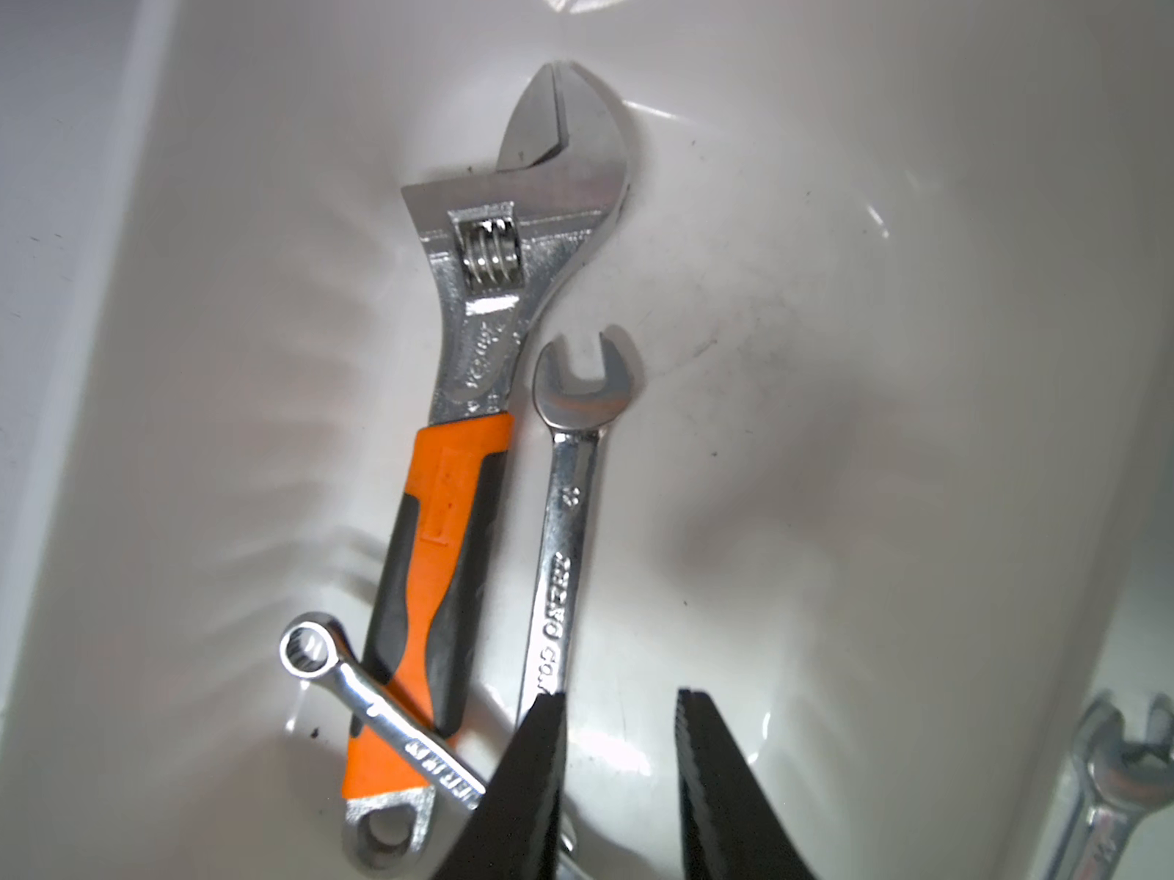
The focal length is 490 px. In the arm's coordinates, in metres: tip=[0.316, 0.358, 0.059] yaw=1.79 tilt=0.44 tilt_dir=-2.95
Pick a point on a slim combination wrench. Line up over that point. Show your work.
Slim combination wrench: at (562, 548)
Going straight down, the gripper lands at: (615, 628)
Error right in the image ≈ -0.015 m
Error up in the image ≈ 0.022 m
Image right, in the arm's axes = (cos(yaw), sin(yaw)) = (cos(1.79), sin(1.79)) = (-0.217, 0.976)
Image up, in the arm's axes = (-sin(yaw), cos(yaw)) = (-0.976, -0.217)
Move = error right × image right + error up × image up = -0.015 × (-0.217, 0.976) + 0.022 × (-0.976, -0.217) = (-0.018, -0.019) m
Target = tip + move = (0.316, 0.358) + (-0.018, -0.019) = (0.298, 0.339) m
Length of the move = √((-0.018)² + (-0.019)²) = 0.026 m
Lined up before the move (within 0.02 m)? 0.026 ≥ 0.02, so no
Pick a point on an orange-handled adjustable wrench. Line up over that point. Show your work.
Orange-handled adjustable wrench: at (475, 365)
Going straight down, the gripper lands at: (615, 628)
Error right in the image ≈ -0.036 m
Error up in the image ≈ 0.067 m
Image right, in the arm's axes = (cos(yaw), sin(yaw)) = (cos(1.79), sin(1.79)) = (-0.217, 0.976)
Image up, in the arm's axes = (-sin(yaw), cos(yaw)) = (-0.976, -0.217)
Move = error right × image right + error up × image up = -0.036 × (-0.217, 0.976) + 0.067 × (-0.976, -0.217) = (-0.058, -0.050) m
Target = tip + move = (0.316, 0.358) + (-0.058, -0.050) = (0.258, 0.308) m
Length of the move = √((-0.058)² + (-0.050)²) = 0.077 m
Lined up before the move (within 0.02 m)? 0.077 ≥ 0.02, so no
